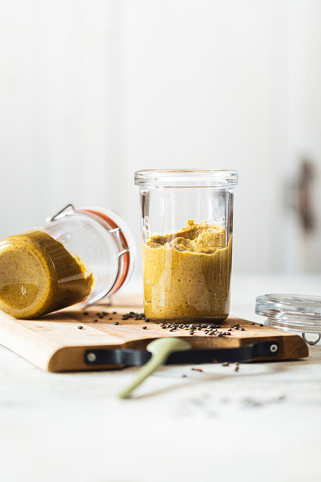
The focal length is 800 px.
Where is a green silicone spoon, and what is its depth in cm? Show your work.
Location: (156, 359)
Opposite edges: (119, 397), (178, 338)
Size in pixels = sqrt((178 - 119)^2 + (397 - 338)^2) = 83 px
True size ≈ 6.8 cm
Depth = focal length * true size / size in pixels = 800 * 6.8 / 83 = 65.5 cm
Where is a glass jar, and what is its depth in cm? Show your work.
Location: (187, 243)
Opposite edges: (185, 171), (187, 321)
Size in pixels = sqrt((187 - 185)^2 + (321 - 171)^2) = 150 px
True size ≈ 14.7 cm
Depth = focal length * true size / size in pixels = 800 * 14.7 / 150 = 78.4 cm
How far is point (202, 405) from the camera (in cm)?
61.8
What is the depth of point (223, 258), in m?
0.775
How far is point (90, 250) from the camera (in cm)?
84.5
